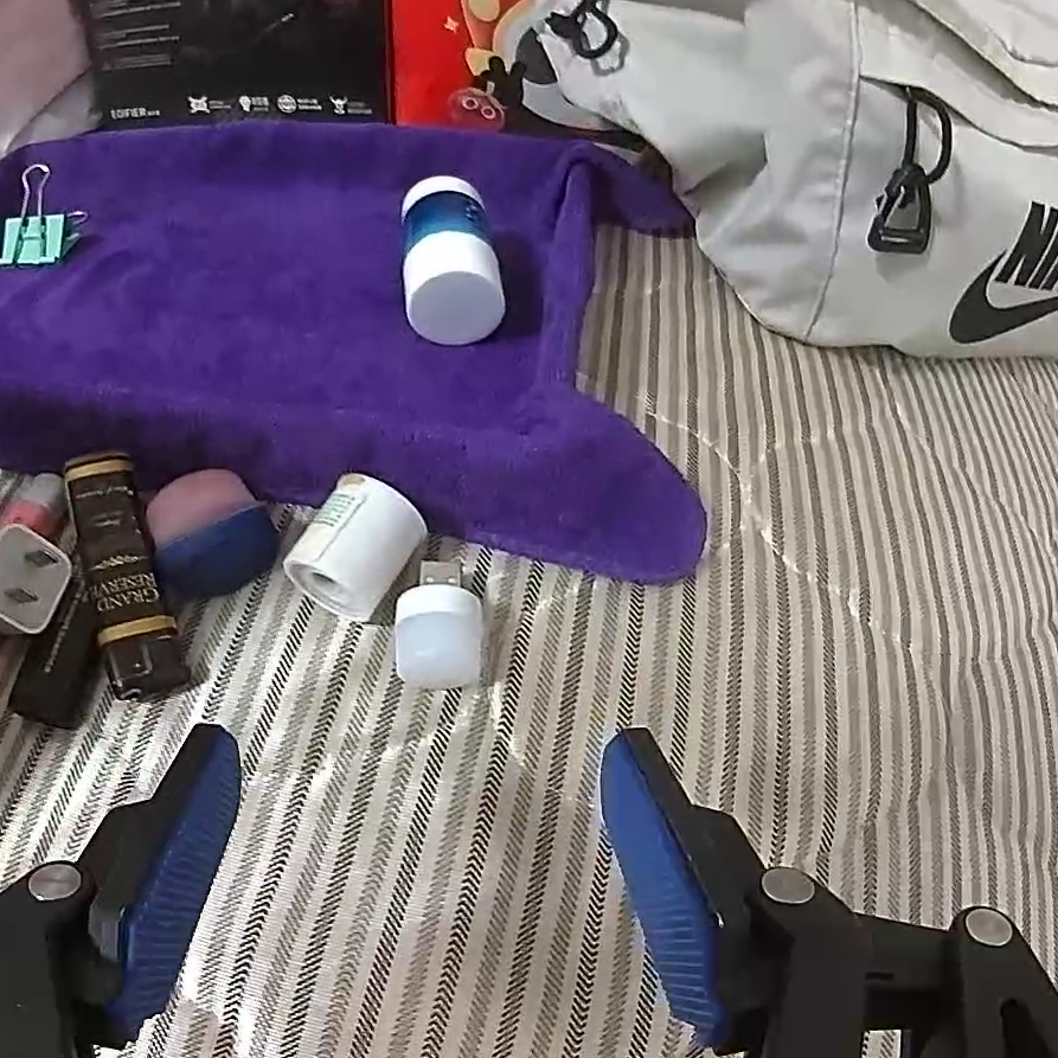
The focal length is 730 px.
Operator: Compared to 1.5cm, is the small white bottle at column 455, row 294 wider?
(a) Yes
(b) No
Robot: (a) Yes
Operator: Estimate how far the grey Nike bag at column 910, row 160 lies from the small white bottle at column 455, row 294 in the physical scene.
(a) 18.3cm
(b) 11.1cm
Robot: (a) 18.3cm
